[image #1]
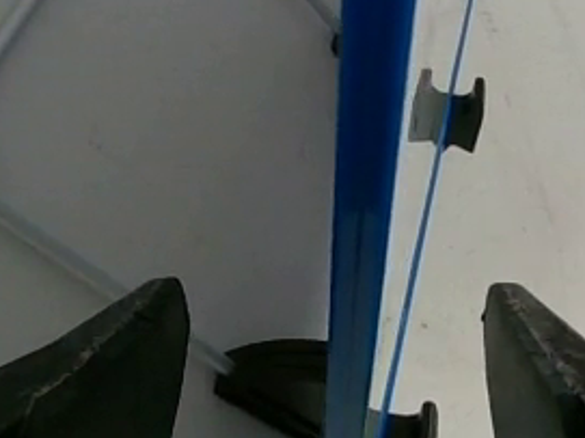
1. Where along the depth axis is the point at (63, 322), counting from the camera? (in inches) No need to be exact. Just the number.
8
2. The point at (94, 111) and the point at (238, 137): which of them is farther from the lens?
point at (238, 137)
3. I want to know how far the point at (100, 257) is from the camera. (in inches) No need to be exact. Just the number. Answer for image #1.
9
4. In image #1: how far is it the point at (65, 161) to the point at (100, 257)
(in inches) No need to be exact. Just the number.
1
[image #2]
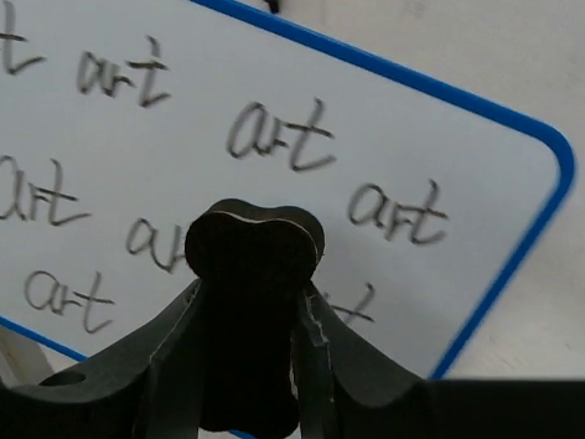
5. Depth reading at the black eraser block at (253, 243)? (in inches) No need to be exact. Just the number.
5
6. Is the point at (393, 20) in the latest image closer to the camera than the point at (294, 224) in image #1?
No.
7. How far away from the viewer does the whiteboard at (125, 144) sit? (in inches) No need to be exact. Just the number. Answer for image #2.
9
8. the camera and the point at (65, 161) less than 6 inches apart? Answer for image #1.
No.
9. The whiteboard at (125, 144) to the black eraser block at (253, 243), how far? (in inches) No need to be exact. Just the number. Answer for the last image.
5
